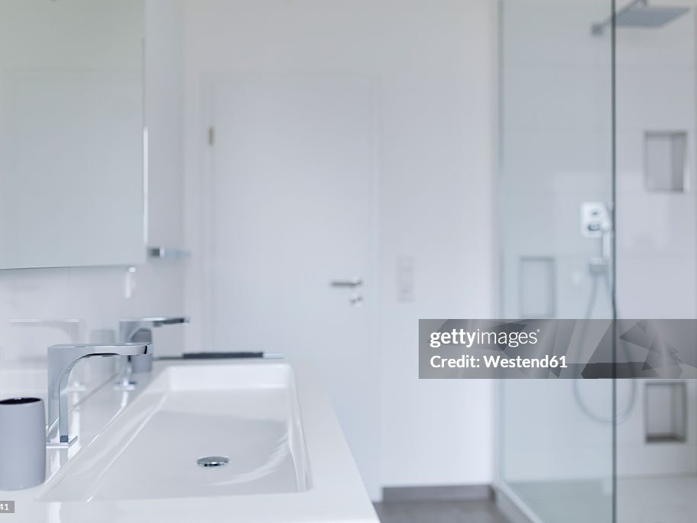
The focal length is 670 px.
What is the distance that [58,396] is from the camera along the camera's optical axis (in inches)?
45.9

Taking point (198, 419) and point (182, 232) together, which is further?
point (182, 232)

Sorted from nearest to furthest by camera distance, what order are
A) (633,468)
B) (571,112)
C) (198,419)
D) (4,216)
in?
1. (4,216)
2. (198,419)
3. (633,468)
4. (571,112)

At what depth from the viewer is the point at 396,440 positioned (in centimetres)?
316

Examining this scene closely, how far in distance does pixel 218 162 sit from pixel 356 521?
2501 mm

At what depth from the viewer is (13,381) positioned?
1219mm

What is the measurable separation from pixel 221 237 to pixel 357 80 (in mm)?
975

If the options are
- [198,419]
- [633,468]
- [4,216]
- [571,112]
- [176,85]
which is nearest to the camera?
[4,216]

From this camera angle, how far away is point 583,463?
232 cm

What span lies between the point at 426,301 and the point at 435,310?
6cm

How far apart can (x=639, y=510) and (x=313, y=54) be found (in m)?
2.30

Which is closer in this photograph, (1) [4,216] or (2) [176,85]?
(1) [4,216]

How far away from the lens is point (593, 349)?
2.23 m

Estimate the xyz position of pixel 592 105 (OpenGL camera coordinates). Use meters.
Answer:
(0.83, 0.53, -2.28)

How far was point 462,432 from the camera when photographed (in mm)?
3203

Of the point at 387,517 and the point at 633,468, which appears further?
the point at 387,517

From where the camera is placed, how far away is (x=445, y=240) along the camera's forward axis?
320 cm

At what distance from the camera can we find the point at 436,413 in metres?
3.19

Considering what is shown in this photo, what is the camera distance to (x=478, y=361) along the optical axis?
3235 mm

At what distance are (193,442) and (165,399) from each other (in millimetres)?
373

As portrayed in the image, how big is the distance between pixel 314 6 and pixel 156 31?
943 mm

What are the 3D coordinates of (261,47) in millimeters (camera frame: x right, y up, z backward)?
(-405, 1001, -3123)

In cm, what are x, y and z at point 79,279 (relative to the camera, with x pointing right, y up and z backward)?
(-65, -4, -160)
